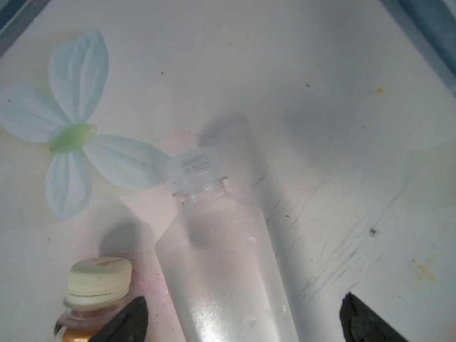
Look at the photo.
Input: The faint butterfly at [37, 120]: move left or right to align with the gripper? Format: JSON
Output: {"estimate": "right"}
Input: Which way does the bottle at [98, 276] have to go in the picture to reach the faint butterfly at [37, 120]? Up or down? Format: JSON
Output: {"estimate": "up"}
Input: With a forward move of 4 cm, do the fingertips end up beyond where they'd be level with the bottle at [98, 276]? Format: JSON
Output: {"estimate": true}
Input: In the photo, do the fingertips sit to the right or to the left of the bottle at [98, 276]? Format: JSON
Output: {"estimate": "right"}
